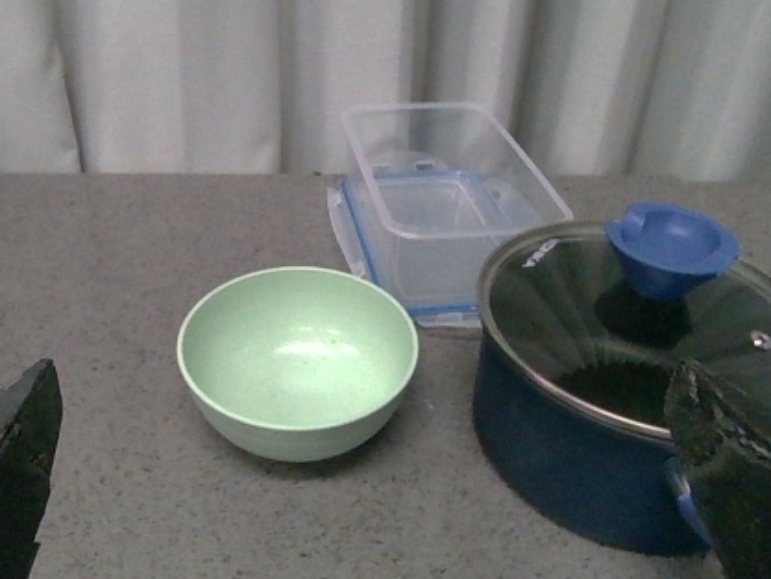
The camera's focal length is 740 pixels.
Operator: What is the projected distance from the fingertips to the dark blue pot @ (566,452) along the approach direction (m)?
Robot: Something like 0.161 meters.
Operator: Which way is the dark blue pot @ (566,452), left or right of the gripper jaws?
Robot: It's right for the dark blue pot @ (566,452).
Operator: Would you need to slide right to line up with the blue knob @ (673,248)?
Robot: yes
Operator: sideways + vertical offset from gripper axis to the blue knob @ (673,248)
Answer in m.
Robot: Move 0.162 meters to the right and 0.107 meters down.
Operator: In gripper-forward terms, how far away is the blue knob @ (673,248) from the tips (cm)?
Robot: It's 19.8 centimeters.
